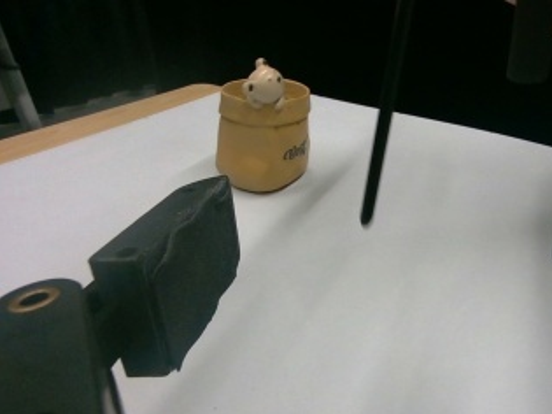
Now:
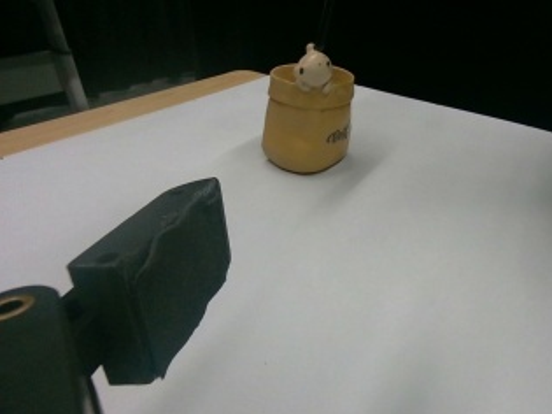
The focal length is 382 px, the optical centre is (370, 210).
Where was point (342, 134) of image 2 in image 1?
[300, 150]
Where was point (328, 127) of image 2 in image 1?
[284, 143]
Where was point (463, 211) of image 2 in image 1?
[426, 223]
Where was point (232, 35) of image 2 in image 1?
[192, 47]
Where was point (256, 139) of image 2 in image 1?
[210, 159]
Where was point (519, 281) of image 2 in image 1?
[483, 294]
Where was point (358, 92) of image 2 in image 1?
[316, 104]
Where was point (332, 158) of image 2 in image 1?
[290, 175]
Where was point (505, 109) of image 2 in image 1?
[468, 114]
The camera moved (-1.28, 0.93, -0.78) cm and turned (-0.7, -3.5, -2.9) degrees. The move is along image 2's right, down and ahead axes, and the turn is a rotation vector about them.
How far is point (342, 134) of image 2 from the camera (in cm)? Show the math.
In image 1: (300, 150)
Lens distortion: small
With the camera's turn undone = (300, 150) rotated by (0.7, 3.5, 2.9) degrees = (327, 143)
Disparity in x = 327 − 342 = -15 px
Pixels from centre = 327 − 370 = -43 px
Depth = (focal length × move right − pixels from centre × move ahead) ÷ disparity = (382 × (-1.28) − (-43) × (-0.78)) ÷ (-15) = (-488.96 − 33.54) ÷ (-15) = -522.5 ÷ (-15) = 34.8 cm
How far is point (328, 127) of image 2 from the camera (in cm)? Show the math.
In image 1: (284, 143)
Lens distortion: small
With the camera's turn undone = (284, 143) rotated by (0.7, 3.5, 2.9) degrees = (312, 135)
Disparity in x = 312 − 328 = -16 px
Pixels from centre = 312 − 370 = -58 px
Depth = (focal length × move right − pixels from centre × move ahead) ÷ disparity = (382 × (-1.28) − (-58) × (-0.78)) ÷ (-16) = (-488.96 − 45.24) ÷ (-16) = -534.2 ÷ (-16) = 33.4 cm
